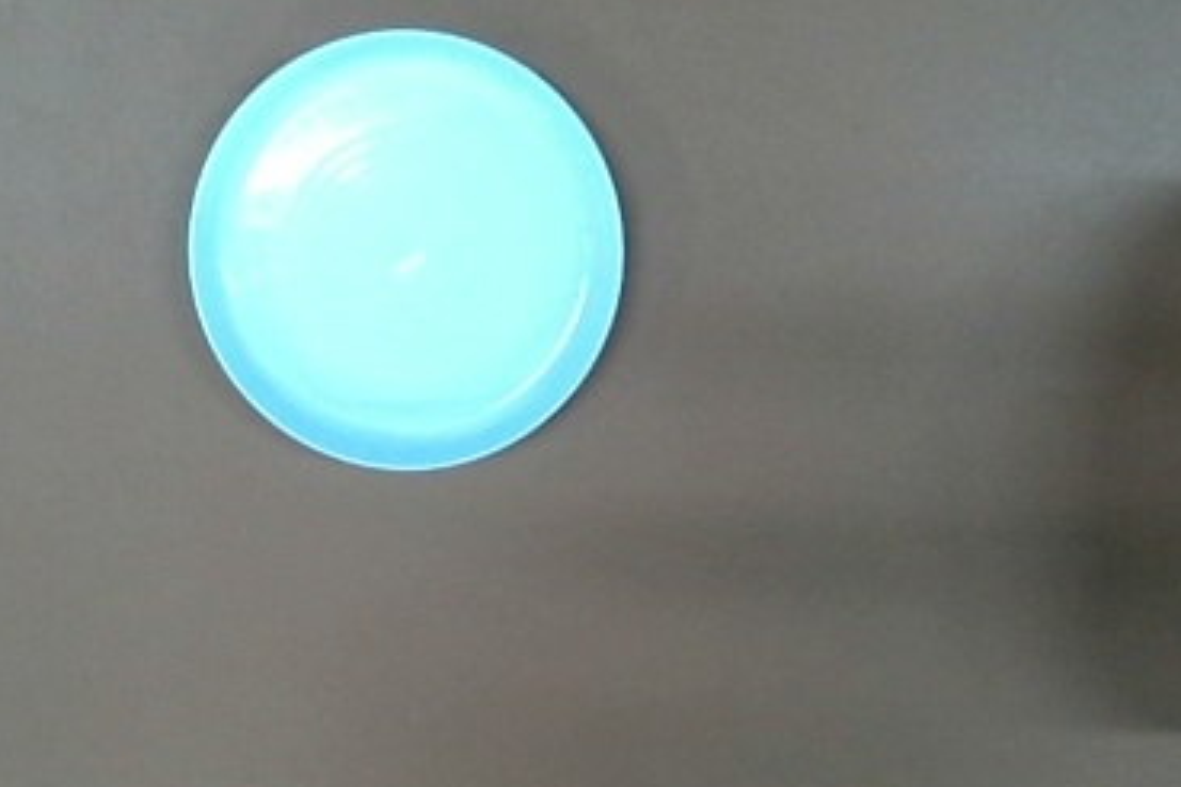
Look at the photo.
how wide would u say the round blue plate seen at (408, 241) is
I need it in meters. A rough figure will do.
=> 0.19 meters wide.
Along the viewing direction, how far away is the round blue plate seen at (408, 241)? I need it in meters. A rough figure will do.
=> Roughly 0.54 meters.
